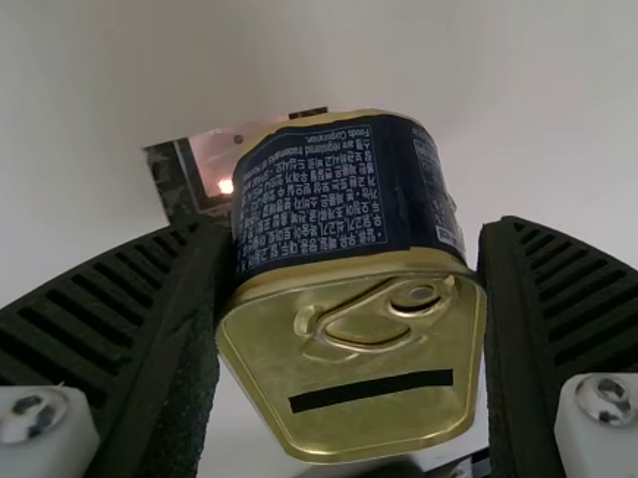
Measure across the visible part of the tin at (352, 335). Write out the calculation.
Actual span ~ 8.4 cm
Edge pixels: (352, 112), (352, 461)
Span in the image = 461 - 112 = 349 px
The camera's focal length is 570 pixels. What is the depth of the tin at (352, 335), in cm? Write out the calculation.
Distance from the camera = focal length * actual span / span in the image = 570 * 8.4 / 349 = 13.7 cm
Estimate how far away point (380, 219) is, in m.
0.115
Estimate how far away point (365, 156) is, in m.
0.124
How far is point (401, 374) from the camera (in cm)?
12.7
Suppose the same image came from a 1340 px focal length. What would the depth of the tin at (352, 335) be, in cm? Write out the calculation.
Distance from the camera = focal length * actual span / span in the image = 1340 * 8.4 / 349 = 32.3 cm
